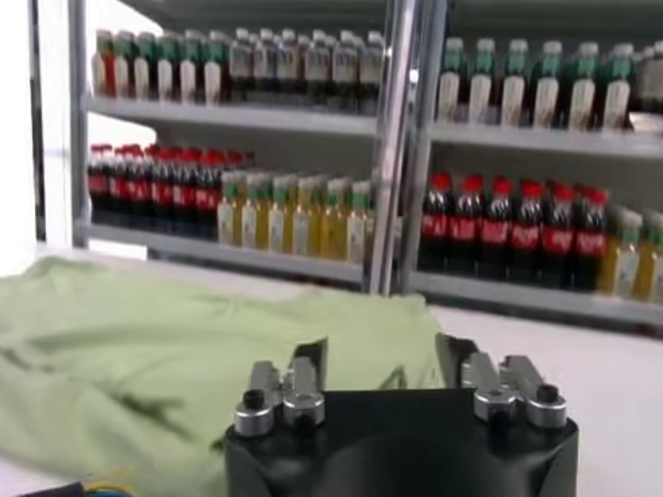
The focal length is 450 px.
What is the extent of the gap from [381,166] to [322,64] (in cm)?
35.3

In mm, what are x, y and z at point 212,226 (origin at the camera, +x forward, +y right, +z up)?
(1251, -318, 60)

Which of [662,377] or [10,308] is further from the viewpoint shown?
[10,308]

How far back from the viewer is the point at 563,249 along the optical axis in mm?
956

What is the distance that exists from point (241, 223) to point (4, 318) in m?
0.752

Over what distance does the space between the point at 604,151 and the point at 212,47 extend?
99.2cm

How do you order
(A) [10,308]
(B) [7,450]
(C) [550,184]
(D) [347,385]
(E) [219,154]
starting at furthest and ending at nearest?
(E) [219,154]
(C) [550,184]
(A) [10,308]
(D) [347,385]
(B) [7,450]

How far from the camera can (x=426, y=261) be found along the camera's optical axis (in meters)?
1.064

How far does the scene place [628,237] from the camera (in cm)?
91.0

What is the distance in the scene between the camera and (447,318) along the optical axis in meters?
0.553

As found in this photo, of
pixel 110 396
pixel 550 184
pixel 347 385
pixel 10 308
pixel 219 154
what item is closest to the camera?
pixel 110 396

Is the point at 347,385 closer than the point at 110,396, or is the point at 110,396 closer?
the point at 110,396

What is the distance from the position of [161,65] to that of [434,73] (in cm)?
74.3

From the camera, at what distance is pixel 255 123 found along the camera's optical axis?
1.147 m

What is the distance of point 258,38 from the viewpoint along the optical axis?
117.4cm

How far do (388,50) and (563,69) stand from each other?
0.404 meters

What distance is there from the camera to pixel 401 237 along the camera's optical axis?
103.9cm

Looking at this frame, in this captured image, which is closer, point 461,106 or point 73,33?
point 461,106

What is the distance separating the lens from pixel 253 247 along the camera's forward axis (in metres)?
1.202

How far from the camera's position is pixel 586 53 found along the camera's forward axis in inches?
36.43

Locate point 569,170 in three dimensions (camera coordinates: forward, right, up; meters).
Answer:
(1.207, 0.672, 0.220)

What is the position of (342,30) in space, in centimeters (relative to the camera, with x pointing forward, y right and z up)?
(138.0, 3.5, 66.8)

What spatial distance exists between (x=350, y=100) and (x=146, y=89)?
584 mm
